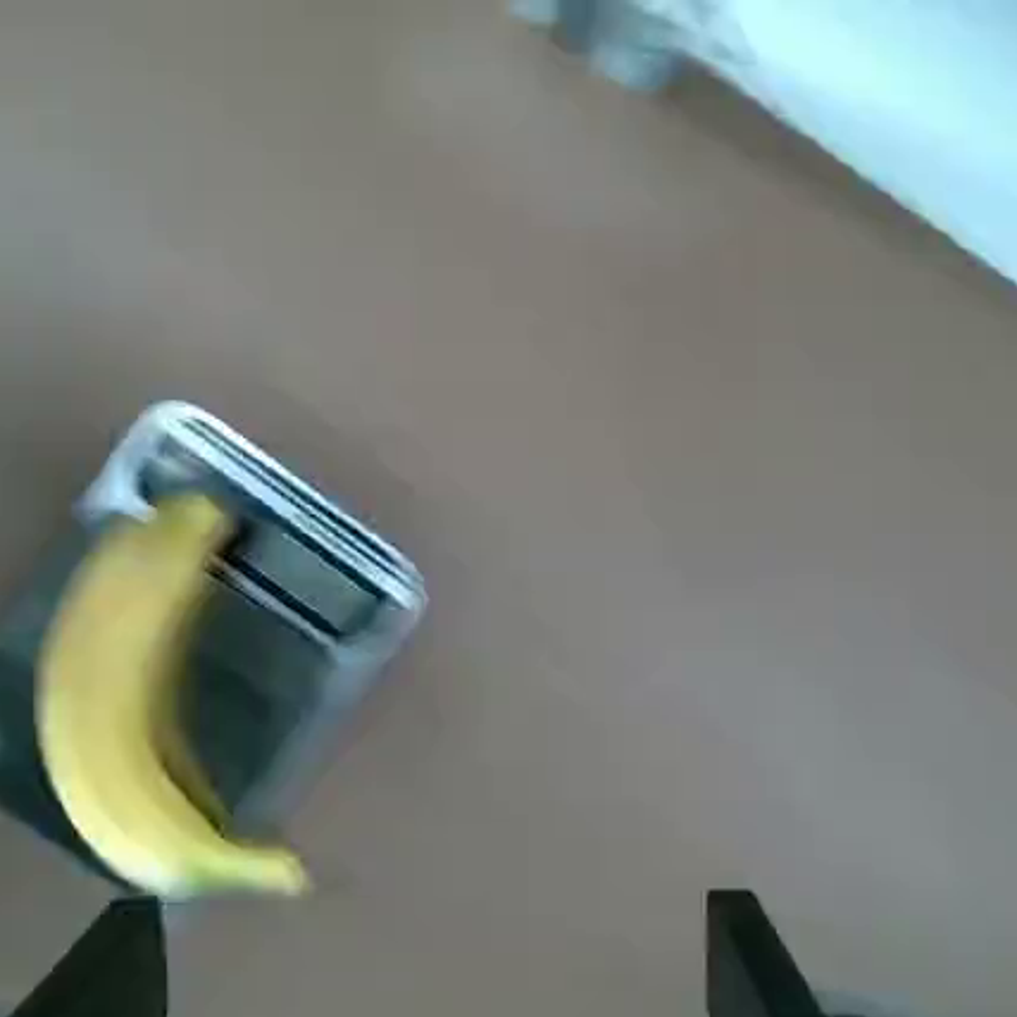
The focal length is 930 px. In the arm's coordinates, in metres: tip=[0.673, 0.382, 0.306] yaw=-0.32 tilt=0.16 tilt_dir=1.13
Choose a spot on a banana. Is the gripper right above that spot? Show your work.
Banana: pixel (127, 780)
Spot straight below the gripper: (467, 712)
Error right in the image ≈ -0.141 m
Error up in the image ≈ -0.020 m
Image right, in the arm's axes = (cos(yaw), sin(yaw)) = (cos(-0.32), sin(-0.32)) = (0.949, -0.315)
Image up, in the arm's axes = (-sin(yaw), cos(yaw)) = (0.315, 0.949)
Move = error right × image right + error up × image up = -0.141 × (0.949, -0.315) + (-0.020) × (0.315, 0.949) = (-0.140, 0.025) m
Target = tip + move = (0.673, 0.382) + (-0.140, 0.025) = (0.533, 0.407) m
Length of the move = √((-0.140)² + 0.025²) = 0.142 m
Lined up (within 0.02 m)? 0.142 ≥ 0.02, so no
